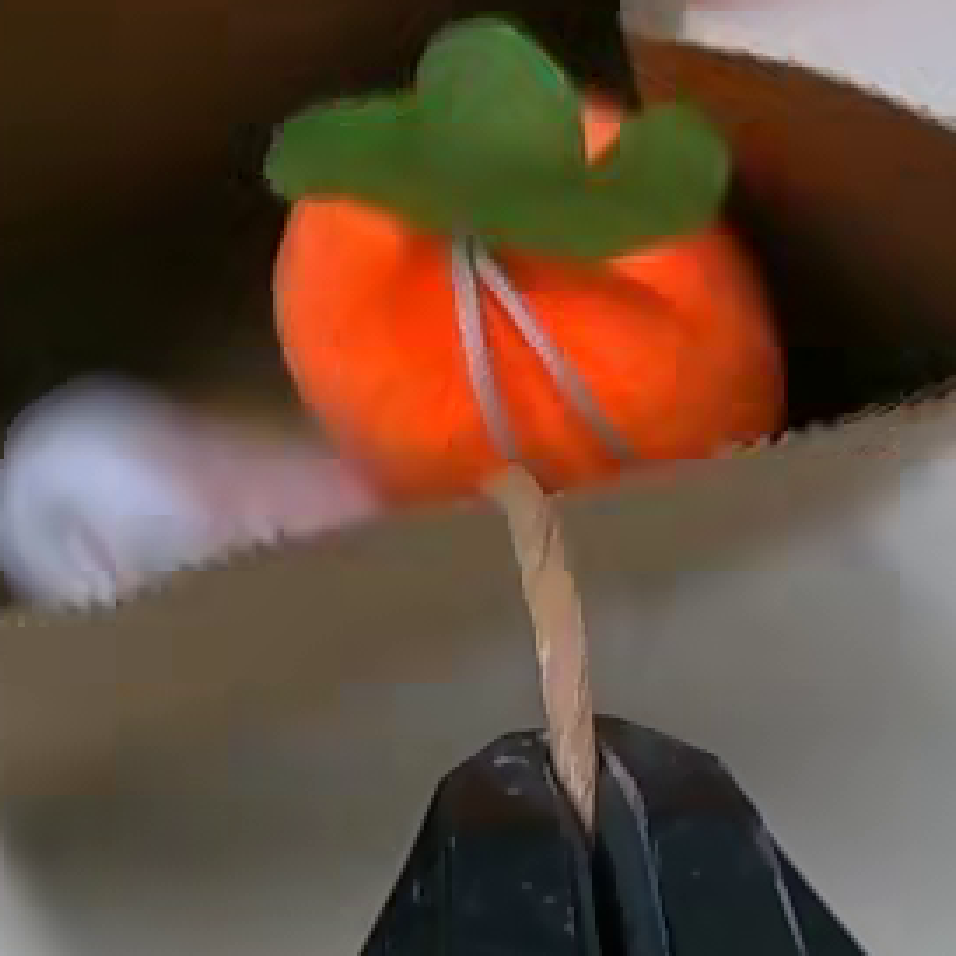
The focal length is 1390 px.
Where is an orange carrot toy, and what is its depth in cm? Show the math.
Position in the image: (509, 285)
Opposite edges: (278, 314), (720, 204)
Size in the image = sqrt((720 - 278)**2 + (314 - 204)**2) = 455 px
True size ~ 6.7 cm
Distance = focal length * true size / size in the image = 1390 * 6.7 / 455 = 20.5 cm
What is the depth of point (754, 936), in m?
0.068
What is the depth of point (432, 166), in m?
0.178
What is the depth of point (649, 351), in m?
0.195
